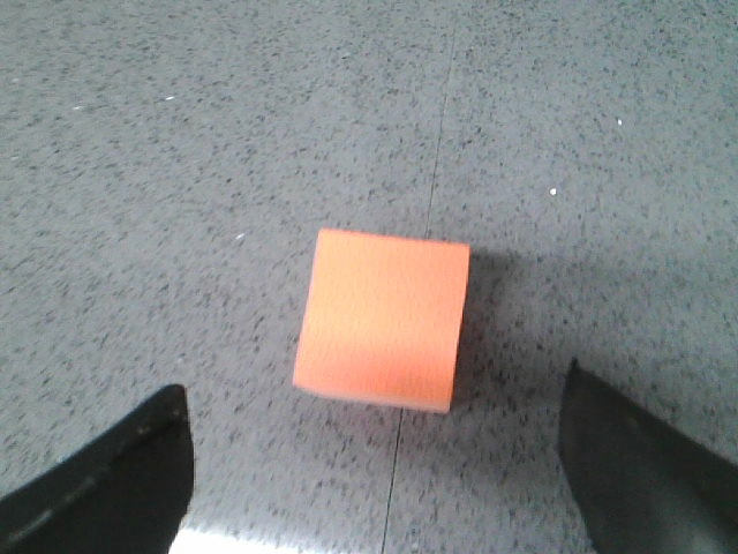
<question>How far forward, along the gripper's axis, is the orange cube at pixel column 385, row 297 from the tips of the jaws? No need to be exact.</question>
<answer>10 centimetres</answer>
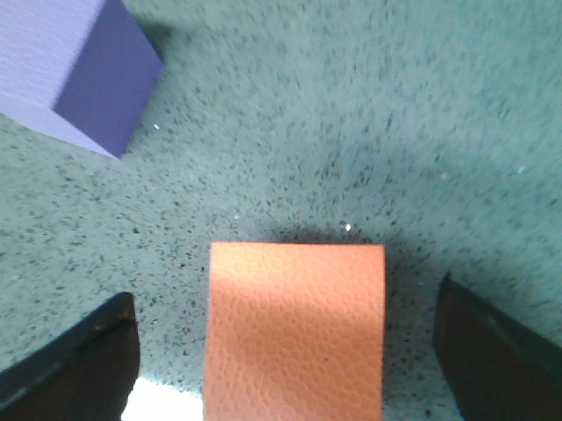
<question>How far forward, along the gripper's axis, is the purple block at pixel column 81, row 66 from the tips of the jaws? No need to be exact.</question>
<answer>9 centimetres</answer>
